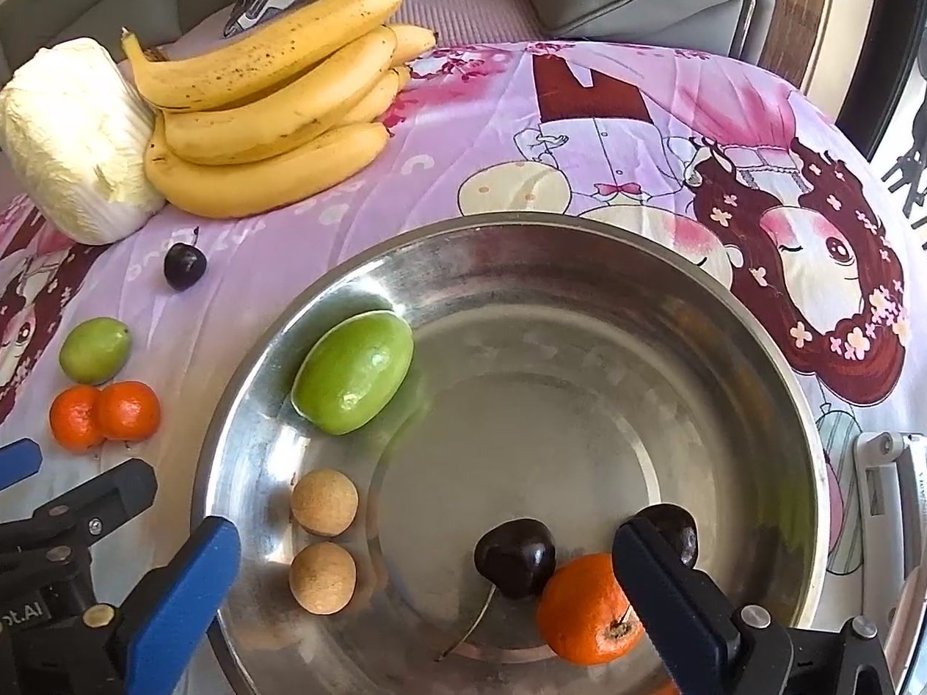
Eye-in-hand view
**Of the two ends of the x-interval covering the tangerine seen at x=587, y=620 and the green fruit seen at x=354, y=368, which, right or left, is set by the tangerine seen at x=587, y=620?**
right

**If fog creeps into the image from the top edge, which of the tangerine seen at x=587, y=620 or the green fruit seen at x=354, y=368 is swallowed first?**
the green fruit

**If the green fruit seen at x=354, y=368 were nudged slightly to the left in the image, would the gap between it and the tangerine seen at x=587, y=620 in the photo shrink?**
no

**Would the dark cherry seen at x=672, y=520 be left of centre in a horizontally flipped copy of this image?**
yes

